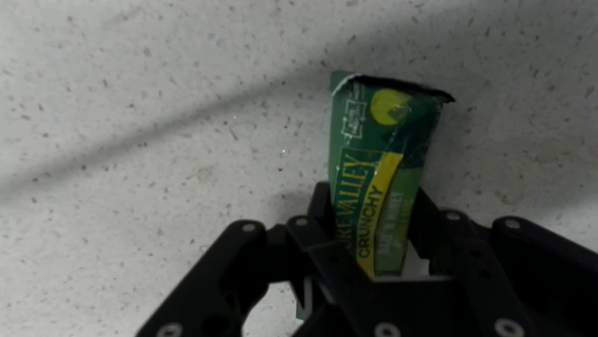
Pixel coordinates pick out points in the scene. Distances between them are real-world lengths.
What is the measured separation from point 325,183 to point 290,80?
4.9 centimetres

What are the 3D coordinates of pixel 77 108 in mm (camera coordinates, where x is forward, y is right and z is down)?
(145, -96, -24)

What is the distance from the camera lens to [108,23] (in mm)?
134

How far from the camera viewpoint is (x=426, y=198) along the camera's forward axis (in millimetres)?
143

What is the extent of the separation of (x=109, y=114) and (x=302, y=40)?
0.089 m

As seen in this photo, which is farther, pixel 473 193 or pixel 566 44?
pixel 473 193

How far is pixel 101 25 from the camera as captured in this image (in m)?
0.134

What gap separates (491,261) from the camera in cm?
9.2

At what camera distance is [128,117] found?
0.486ft

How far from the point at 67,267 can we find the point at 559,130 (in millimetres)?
253

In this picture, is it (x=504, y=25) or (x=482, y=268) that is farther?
(x=504, y=25)

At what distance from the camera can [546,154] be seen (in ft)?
0.550

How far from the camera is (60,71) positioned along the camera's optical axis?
5.49 inches

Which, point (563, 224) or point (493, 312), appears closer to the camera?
point (493, 312)

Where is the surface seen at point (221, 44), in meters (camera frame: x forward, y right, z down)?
(0.139, -0.033, -0.049)

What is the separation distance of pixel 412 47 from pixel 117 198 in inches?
5.93

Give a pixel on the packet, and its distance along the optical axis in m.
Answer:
(369, 187), 0.136 m

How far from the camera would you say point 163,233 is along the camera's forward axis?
17.1cm
